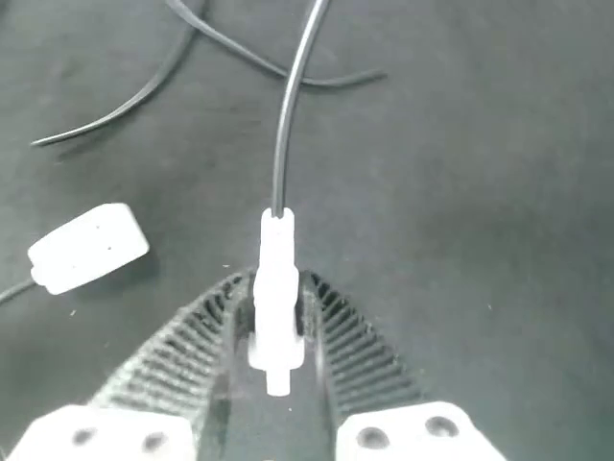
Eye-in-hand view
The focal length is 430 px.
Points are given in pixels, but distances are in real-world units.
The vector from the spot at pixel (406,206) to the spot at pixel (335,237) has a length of 1.6 inches.
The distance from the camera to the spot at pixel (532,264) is 8.7 inches.
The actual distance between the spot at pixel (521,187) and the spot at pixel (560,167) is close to 0.8 inches.
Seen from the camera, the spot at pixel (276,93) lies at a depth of 8.7 inches.
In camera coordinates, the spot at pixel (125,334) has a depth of 9.2 inches.
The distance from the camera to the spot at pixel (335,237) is 8.9 inches.
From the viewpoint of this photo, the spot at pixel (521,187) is 8.6 inches away.
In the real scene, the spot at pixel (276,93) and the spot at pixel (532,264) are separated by 6.1 inches, point to point.
